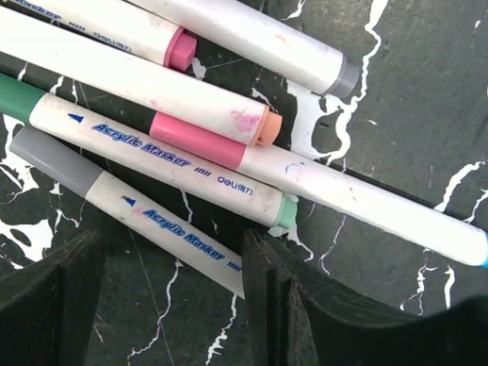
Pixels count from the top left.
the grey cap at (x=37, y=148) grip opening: 1.2 cm
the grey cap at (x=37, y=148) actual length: 3.1 cm
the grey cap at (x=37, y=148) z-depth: 13.9 cm
